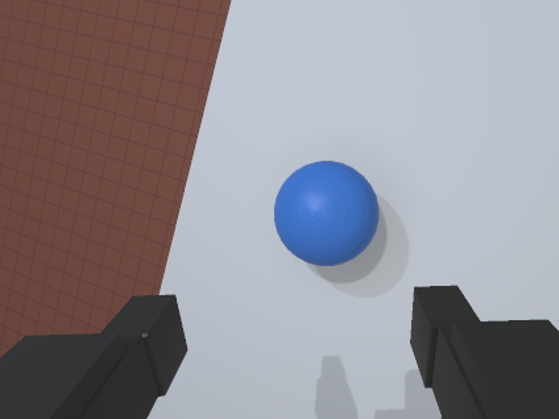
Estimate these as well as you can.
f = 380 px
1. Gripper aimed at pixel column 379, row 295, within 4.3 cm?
no
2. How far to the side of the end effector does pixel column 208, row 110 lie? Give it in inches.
left 3.2 in
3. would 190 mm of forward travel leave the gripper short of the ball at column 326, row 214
no
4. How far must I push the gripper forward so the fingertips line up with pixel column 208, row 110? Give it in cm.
around 22.1 cm
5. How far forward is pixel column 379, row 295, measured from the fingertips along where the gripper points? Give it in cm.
around 14.1 cm
